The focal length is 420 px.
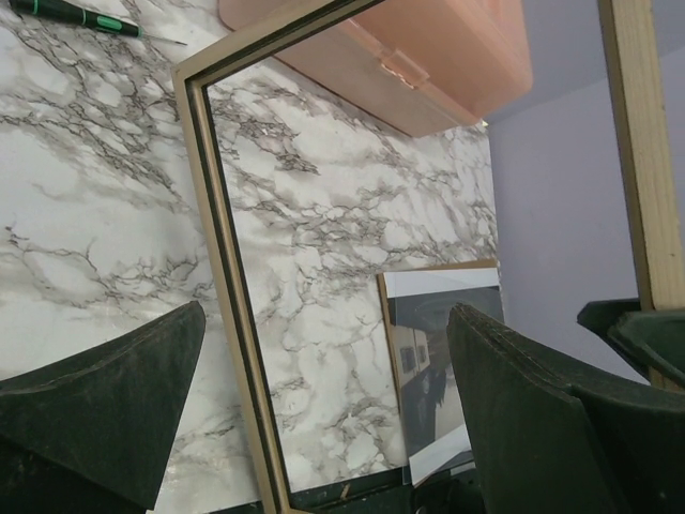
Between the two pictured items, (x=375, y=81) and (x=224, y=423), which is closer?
(x=224, y=423)

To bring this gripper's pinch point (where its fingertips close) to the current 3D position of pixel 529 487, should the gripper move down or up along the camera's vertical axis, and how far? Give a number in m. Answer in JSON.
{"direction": "down", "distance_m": 0.028}

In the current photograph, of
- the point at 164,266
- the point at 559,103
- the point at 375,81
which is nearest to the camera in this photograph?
the point at 164,266

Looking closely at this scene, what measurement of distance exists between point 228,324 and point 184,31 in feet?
1.023

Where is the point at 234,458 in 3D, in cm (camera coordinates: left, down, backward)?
(10.5, 18.8, -39.7)

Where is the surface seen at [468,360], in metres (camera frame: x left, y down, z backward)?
(-0.037, 0.029, -0.126)

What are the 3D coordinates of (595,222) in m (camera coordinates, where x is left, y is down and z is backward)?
(-0.503, -0.080, -0.836)

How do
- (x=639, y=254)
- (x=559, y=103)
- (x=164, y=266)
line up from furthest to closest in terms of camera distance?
(x=559, y=103), (x=164, y=266), (x=639, y=254)

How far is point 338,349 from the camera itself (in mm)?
523

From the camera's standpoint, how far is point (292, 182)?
20.21 inches

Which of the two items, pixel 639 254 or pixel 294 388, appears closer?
pixel 639 254

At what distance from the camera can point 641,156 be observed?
0.693ft

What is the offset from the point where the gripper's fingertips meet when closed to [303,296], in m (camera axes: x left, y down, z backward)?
(0.043, 0.021, -0.346)

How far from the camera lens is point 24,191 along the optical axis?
31.1cm

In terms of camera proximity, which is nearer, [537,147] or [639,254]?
[639,254]

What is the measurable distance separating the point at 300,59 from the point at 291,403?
40.9 centimetres

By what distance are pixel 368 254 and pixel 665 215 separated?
40.9 cm

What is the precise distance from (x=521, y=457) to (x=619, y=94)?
0.207 metres

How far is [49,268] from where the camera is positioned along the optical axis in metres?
0.315

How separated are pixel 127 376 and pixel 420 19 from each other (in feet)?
1.591

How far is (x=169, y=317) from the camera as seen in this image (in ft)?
0.409

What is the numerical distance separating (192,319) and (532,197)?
944 mm

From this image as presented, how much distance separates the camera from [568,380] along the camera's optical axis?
79 millimetres

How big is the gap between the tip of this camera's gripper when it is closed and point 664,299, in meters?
0.182

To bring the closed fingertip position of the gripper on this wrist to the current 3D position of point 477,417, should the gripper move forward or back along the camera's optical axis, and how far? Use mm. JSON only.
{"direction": "back", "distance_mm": 32}

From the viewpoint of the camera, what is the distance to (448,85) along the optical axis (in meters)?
0.573

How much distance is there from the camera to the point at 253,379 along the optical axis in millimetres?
375
